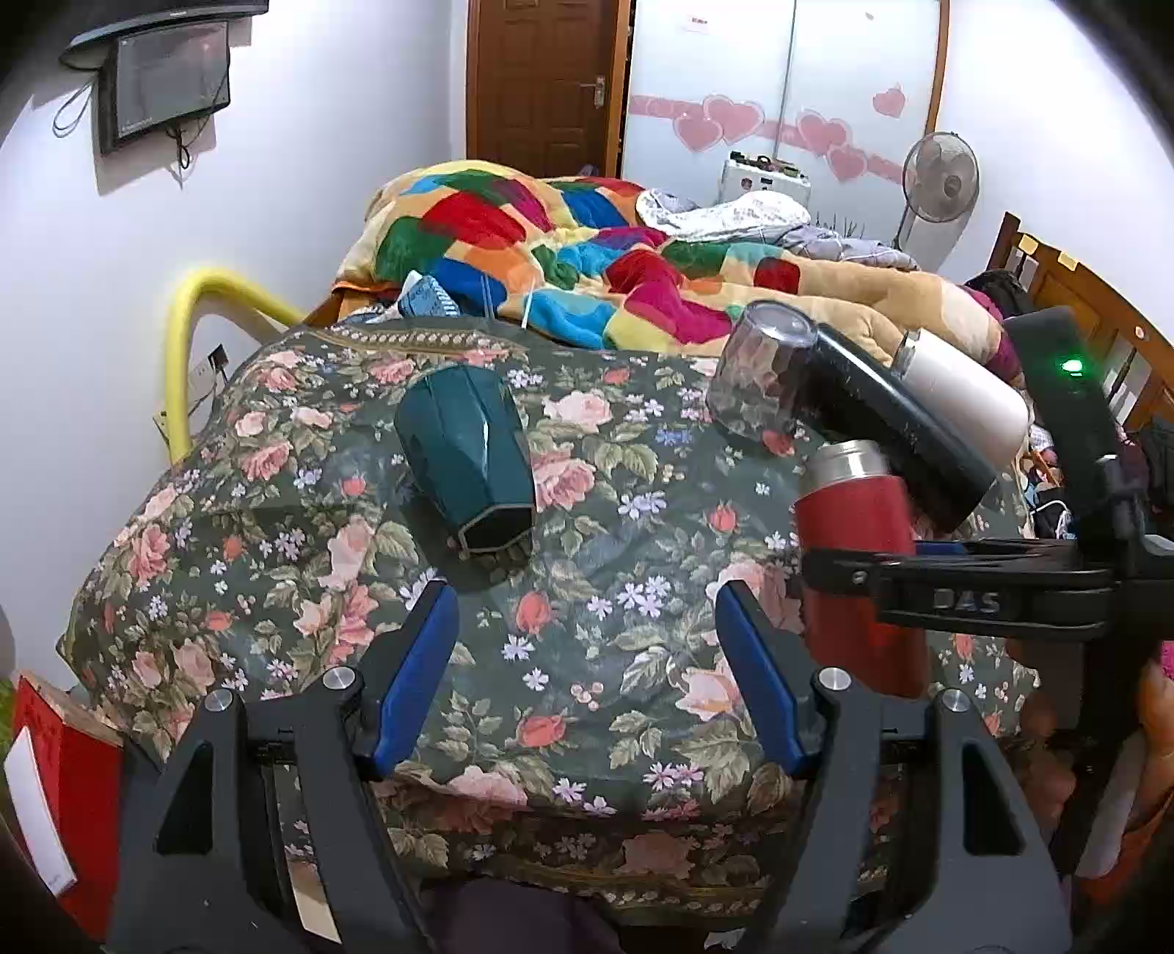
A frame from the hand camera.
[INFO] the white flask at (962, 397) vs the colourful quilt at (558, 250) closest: The white flask
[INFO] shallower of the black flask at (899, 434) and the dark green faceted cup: The dark green faceted cup
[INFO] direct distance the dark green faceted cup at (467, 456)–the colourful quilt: 68 cm
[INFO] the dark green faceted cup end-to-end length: 10 cm
